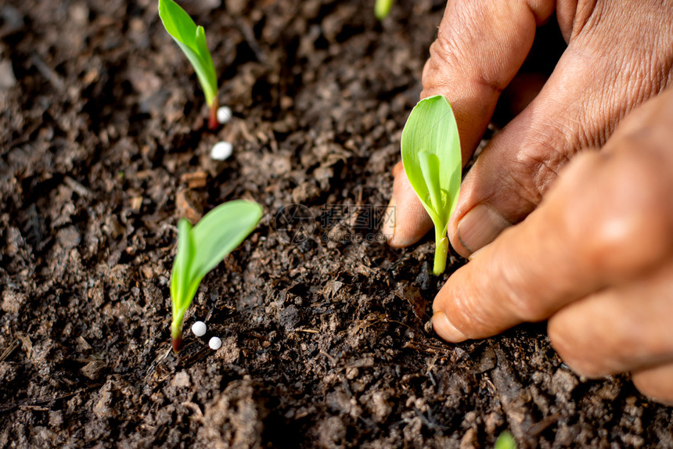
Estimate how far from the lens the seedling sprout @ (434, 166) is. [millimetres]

168 millimeters

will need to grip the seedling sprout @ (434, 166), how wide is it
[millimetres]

14 millimeters

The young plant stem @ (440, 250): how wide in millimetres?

4 millimeters

